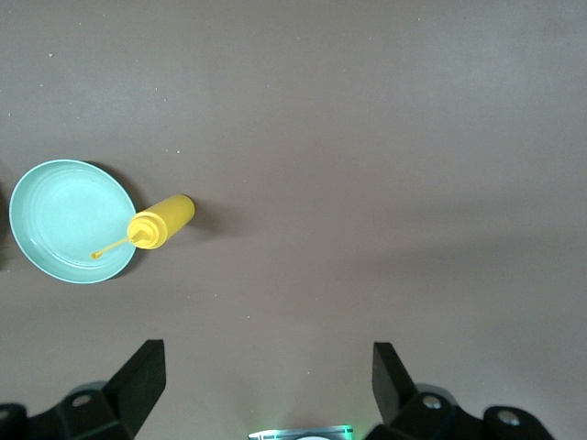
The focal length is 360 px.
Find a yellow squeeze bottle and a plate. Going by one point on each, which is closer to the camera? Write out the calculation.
Yellow squeeze bottle: at (156, 224), depth ~ 42.0 cm
Plate: at (70, 210), depth ~ 56.1 cm
Comparison: 42.0 < 56.1
Closer to the camera: yellow squeeze bottle
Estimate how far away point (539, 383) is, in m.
0.640
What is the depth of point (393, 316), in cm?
60.9
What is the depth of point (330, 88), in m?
0.522
